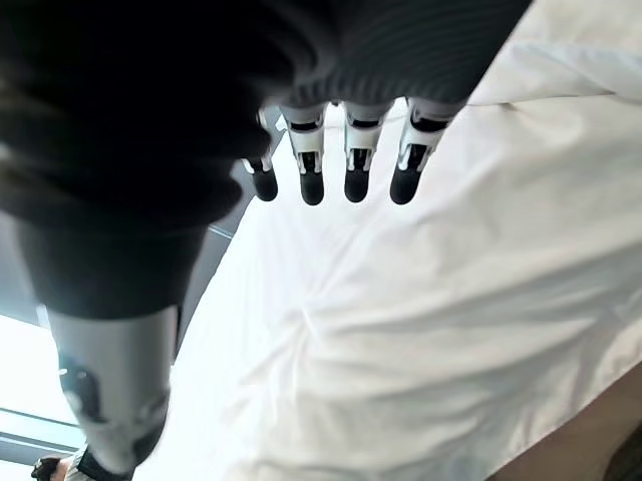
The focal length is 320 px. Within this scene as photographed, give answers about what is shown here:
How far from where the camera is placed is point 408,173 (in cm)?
17.4

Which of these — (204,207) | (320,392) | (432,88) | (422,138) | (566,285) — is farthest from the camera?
(320,392)

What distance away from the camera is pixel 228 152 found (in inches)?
2.51

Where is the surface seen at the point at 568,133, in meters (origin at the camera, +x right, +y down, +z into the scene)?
(0.183, -0.085, 0.220)

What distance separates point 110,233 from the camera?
61 mm

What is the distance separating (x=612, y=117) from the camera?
21.0 centimetres

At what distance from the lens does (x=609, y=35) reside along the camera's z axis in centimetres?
21.9

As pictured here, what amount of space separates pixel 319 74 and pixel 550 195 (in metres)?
0.221

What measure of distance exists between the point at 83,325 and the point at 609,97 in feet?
1.077

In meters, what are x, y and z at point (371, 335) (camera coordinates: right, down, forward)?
(0.059, 0.071, 0.283)

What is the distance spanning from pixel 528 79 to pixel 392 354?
246mm

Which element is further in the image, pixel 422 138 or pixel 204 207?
pixel 422 138

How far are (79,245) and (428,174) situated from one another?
29.0 centimetres

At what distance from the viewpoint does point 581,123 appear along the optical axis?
21.8 centimetres

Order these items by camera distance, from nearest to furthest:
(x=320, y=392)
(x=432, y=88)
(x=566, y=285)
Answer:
(x=432, y=88) → (x=566, y=285) → (x=320, y=392)

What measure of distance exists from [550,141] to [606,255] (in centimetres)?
8.8

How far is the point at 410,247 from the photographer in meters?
0.283

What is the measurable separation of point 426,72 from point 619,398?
21.0 cm

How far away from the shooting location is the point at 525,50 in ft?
0.826

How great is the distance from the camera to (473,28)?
76mm

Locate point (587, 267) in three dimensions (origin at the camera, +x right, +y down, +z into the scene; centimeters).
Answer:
(17.8, 0.7, 20.0)

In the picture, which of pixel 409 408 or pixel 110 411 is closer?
pixel 110 411
